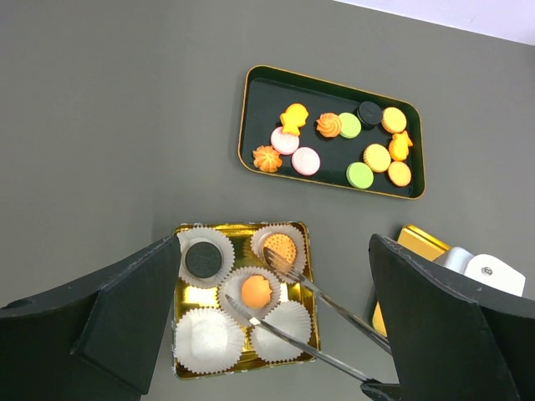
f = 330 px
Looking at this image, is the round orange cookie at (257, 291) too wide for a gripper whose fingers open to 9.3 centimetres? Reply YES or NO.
NO

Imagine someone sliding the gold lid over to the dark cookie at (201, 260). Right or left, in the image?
left

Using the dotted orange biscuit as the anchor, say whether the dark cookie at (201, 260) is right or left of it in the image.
left

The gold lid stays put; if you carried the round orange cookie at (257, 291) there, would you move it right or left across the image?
right

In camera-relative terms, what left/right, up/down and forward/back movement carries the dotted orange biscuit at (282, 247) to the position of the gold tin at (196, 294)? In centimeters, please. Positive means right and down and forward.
[-10.6, 5.2, -4.2]

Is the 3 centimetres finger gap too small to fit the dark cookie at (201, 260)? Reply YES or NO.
YES

